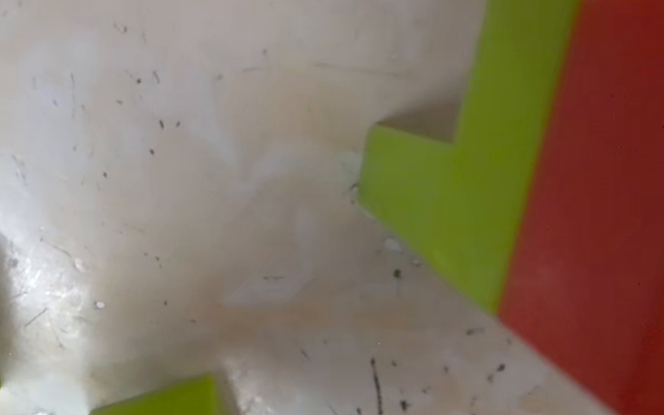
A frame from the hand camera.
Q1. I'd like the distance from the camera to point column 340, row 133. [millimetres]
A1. 119 millimetres

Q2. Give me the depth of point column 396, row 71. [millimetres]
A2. 119 millimetres

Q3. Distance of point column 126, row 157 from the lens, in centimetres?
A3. 11.0 centimetres

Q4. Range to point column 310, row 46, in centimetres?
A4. 11.4 centimetres

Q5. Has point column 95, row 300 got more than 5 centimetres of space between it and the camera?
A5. yep

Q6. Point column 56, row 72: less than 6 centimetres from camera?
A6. nope

